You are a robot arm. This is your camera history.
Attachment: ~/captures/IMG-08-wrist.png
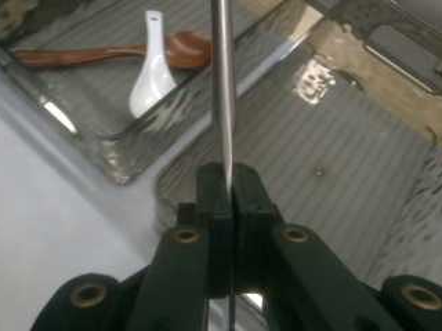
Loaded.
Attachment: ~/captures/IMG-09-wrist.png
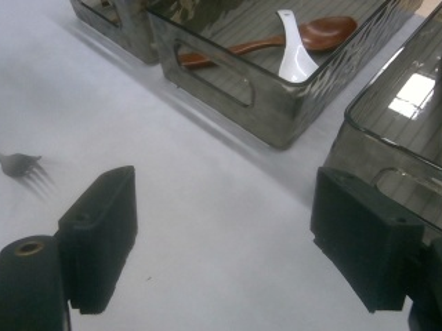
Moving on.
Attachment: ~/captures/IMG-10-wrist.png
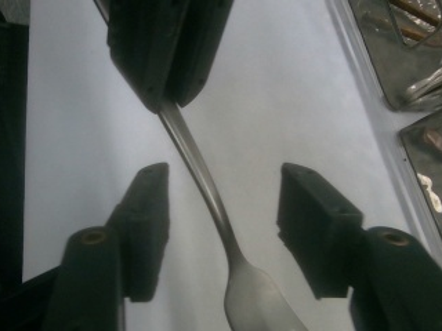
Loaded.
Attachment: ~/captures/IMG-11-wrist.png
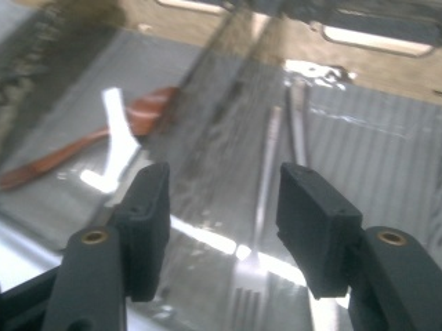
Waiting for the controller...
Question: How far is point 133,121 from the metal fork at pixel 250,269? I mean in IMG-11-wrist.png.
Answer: 155 mm

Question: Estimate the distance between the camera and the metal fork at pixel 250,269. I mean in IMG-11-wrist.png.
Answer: 210 mm

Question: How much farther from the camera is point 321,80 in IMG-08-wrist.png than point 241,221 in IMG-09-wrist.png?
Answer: 83 mm

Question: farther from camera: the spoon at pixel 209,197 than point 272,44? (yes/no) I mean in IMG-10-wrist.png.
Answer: no

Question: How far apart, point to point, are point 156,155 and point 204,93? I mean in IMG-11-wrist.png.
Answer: 71 mm

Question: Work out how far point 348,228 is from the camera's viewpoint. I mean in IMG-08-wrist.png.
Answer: 249 mm

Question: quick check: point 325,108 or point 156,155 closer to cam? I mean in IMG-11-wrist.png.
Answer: point 156,155

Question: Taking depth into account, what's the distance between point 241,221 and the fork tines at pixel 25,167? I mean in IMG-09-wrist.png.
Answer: 196 mm

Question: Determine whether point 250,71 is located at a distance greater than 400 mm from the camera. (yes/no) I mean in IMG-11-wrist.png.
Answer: no

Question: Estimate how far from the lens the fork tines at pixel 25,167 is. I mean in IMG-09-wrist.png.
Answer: 255 mm

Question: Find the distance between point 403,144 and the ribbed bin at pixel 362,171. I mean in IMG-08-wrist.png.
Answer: 61 mm

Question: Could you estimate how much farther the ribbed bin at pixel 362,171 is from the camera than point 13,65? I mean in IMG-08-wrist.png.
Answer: 111 mm

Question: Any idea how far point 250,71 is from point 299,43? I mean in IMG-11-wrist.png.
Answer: 91 mm

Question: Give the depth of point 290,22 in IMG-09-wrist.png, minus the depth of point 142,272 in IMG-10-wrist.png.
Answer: 236 mm

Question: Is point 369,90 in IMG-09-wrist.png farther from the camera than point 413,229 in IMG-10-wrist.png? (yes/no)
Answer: no

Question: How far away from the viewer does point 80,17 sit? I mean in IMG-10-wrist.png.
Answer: 183 mm

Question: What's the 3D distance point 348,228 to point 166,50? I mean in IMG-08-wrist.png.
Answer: 213 mm

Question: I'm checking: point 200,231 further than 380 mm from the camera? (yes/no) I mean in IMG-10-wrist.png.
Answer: no

